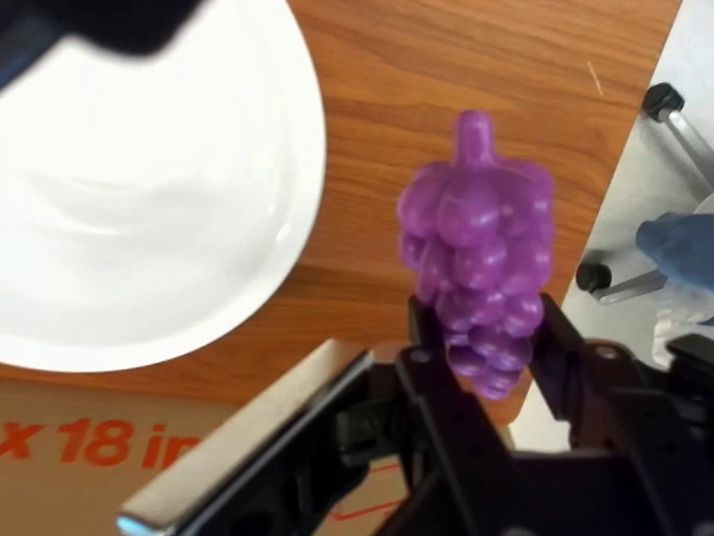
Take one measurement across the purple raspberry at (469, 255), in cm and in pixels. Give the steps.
True span: about 4.0 cm
Edge pixels: (402, 258), (552, 253)
Span in pixels = sqrt((552 - 402)^2 + (258 - 253)^2) = 150 px
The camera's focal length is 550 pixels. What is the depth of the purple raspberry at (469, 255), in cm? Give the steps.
Depth = focal length * true span / span in pixels = 550 * 4.0 / 150 = 14.7 cm
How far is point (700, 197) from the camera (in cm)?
121.0
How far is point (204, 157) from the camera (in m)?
0.284
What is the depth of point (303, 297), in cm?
33.4
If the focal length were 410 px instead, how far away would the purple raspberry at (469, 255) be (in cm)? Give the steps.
Depth = focal length * true span / span in pixels = 410 * 4.0 / 150 = 10.9 cm
